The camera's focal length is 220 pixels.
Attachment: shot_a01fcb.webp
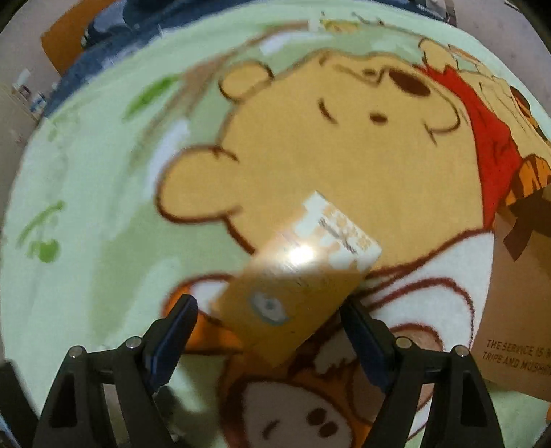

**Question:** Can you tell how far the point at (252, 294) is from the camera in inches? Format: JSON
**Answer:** {"answer_in": 4.0}

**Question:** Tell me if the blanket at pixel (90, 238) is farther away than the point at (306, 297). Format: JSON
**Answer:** {"answer": true}

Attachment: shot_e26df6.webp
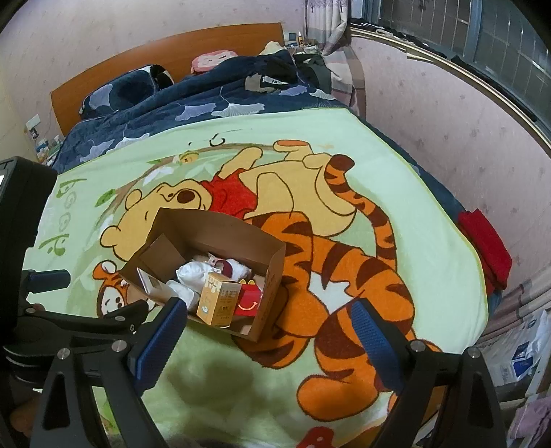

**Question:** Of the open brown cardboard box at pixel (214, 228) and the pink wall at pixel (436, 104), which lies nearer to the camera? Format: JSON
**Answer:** {"answer": "open brown cardboard box"}

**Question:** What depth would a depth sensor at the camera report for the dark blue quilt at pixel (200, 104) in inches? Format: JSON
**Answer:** {"answer_in": 39.8}

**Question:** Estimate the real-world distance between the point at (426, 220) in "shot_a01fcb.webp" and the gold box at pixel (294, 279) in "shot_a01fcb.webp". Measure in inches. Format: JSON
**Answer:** {"answer_in": 4.5}

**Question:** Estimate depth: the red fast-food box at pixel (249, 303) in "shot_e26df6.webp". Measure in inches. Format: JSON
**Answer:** {"answer_in": 14.5}

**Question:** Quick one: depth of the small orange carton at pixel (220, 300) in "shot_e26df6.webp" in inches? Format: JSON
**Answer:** {"answer_in": 12.9}

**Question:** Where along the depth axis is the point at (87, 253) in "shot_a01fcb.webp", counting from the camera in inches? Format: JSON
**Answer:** {"answer_in": 6.6}

